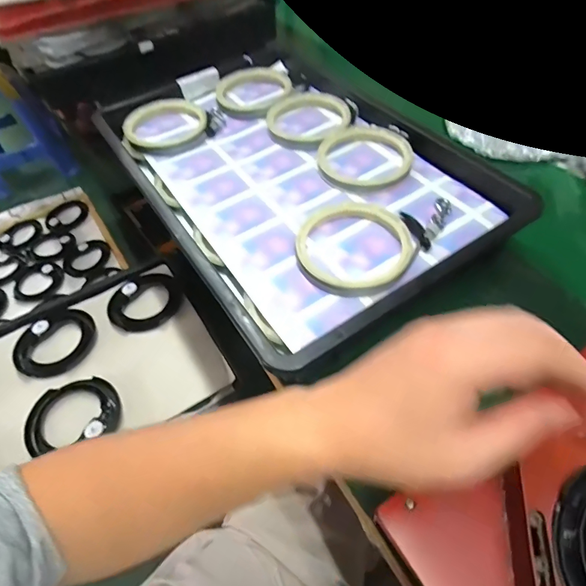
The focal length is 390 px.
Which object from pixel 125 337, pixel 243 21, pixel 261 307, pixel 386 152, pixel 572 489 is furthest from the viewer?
pixel 243 21

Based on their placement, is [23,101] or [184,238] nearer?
[184,238]

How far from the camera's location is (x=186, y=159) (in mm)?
566

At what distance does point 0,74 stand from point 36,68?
46.18 inches

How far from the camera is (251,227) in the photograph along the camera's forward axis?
474mm

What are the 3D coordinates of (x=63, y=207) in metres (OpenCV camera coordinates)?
(-0.753, -0.281, 1.275)

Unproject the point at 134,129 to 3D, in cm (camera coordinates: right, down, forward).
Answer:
(-24.4, -25.0, 59.6)

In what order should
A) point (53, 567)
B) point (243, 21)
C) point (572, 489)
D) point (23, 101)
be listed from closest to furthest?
point (53, 567) → point (572, 489) → point (243, 21) → point (23, 101)

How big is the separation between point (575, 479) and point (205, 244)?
40.6 centimetres

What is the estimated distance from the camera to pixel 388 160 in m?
0.535

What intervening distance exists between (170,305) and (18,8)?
1.679 feet

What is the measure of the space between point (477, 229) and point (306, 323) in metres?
0.230

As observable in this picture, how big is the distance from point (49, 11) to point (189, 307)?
1.714 ft

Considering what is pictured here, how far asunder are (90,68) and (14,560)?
0.821 meters

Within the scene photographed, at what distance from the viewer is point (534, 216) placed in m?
0.422

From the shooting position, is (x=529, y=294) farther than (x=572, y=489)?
Yes

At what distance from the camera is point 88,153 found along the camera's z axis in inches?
70.75

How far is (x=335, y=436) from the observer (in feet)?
0.695

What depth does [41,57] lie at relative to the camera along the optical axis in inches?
27.02

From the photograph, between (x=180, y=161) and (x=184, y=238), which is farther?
(x=180, y=161)

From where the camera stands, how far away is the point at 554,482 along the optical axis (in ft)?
0.861

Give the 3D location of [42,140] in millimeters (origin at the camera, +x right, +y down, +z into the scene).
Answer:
(-1110, -679, 1722)

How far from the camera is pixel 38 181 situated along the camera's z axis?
5.990 feet
